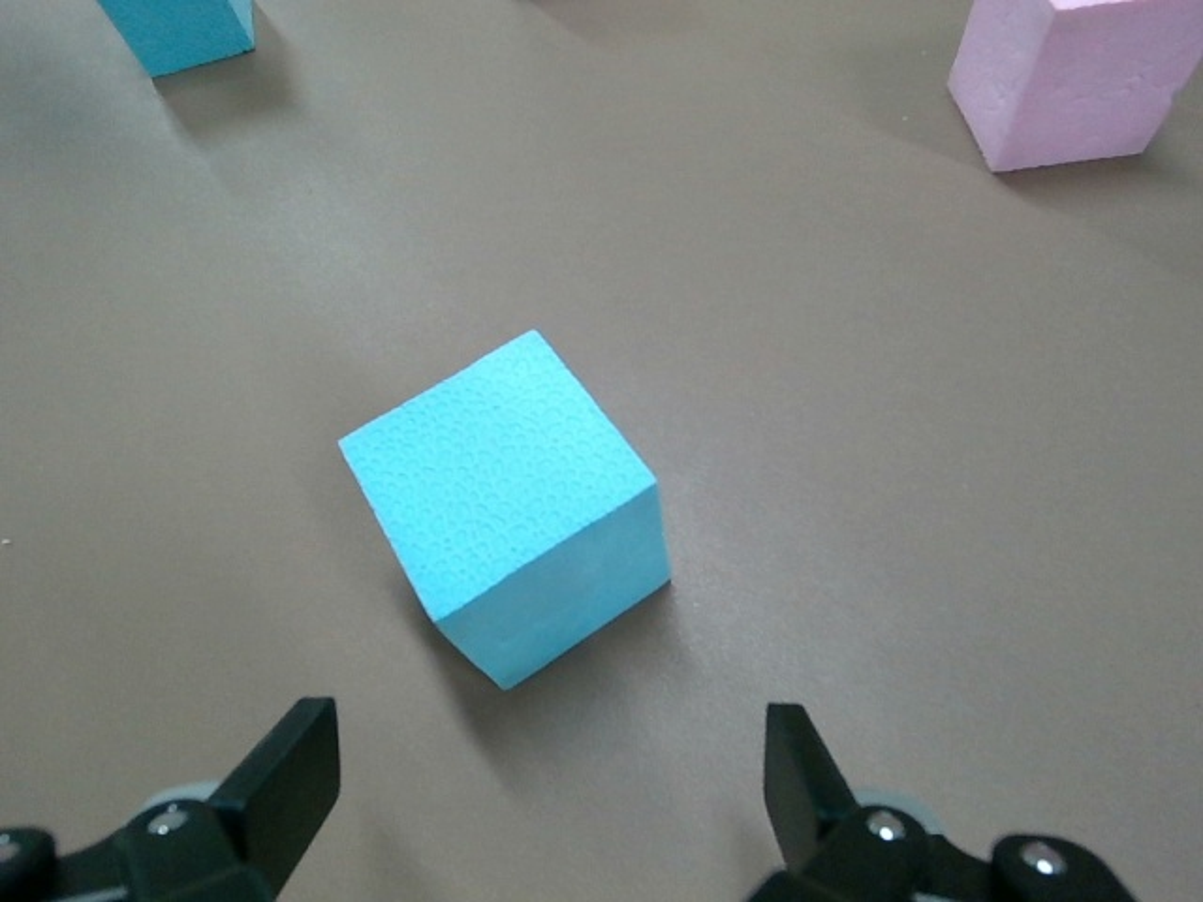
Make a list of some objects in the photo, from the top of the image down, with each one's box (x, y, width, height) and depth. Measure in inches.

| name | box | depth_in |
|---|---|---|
| pink foam cube | [949, 0, 254, 171] | 10.2 |
| blue foam cube | [340, 333, 329, 355] | 6.5 |

